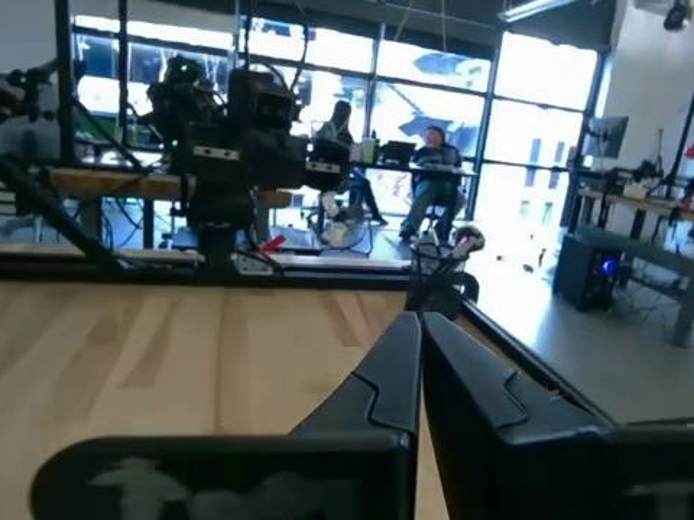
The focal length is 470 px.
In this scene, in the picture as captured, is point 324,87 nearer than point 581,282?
No

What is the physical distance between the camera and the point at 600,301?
3.231 meters

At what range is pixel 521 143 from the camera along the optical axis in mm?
4883

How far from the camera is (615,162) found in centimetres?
372.7

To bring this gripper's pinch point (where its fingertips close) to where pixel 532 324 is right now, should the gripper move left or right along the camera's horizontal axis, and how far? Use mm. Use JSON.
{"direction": "right", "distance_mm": 1167}

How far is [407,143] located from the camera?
4.343 m

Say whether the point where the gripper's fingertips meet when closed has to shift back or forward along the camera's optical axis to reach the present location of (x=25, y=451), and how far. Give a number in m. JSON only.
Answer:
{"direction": "forward", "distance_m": 0.253}

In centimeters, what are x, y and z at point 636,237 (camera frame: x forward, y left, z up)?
(360.9, -234.0, 18.0)

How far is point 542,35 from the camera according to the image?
465.0 cm

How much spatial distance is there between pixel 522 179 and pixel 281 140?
15.986 ft

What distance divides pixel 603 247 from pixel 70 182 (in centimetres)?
311.8

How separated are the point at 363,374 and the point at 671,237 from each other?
393.4 cm

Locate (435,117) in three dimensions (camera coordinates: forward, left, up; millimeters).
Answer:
(4725, -912, 1450)

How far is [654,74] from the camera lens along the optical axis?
184.37 inches

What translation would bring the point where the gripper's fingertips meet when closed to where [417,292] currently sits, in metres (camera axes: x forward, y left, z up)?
(0.579, -0.085, -0.030)

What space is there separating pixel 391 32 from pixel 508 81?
1308 mm

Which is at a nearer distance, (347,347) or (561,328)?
(347,347)

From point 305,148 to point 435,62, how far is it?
4553 millimetres

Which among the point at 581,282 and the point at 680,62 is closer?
the point at 581,282

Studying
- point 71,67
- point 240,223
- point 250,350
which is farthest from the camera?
point 71,67

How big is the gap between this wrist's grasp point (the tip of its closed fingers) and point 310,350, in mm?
460

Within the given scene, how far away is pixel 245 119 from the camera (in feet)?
1.808

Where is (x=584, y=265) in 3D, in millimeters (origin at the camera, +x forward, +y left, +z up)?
(3211, -1688, -36)

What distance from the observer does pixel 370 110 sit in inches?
182.11

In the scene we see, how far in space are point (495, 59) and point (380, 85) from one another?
1.214 m

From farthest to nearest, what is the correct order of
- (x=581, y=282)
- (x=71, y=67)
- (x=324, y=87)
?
(x=324, y=87) > (x=581, y=282) > (x=71, y=67)

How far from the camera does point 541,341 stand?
2680 millimetres
